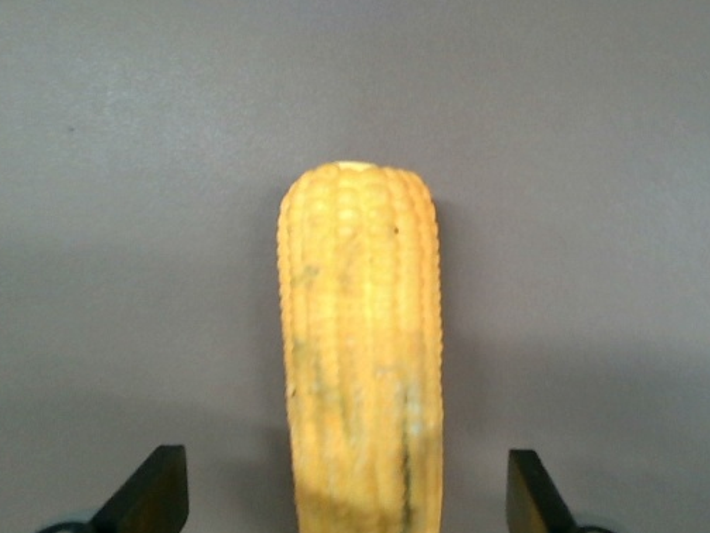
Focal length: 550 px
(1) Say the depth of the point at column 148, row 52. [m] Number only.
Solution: 0.197
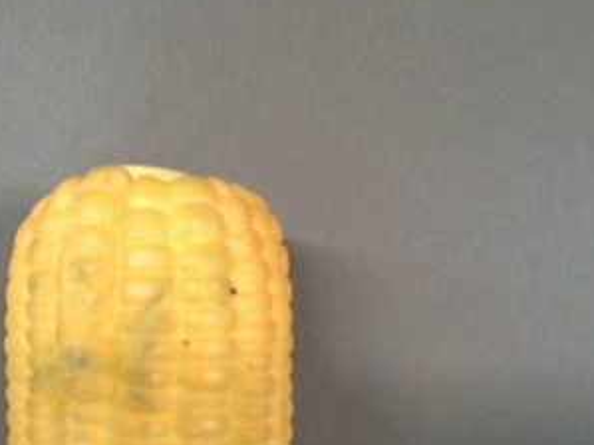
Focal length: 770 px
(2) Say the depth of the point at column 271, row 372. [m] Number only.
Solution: 0.125
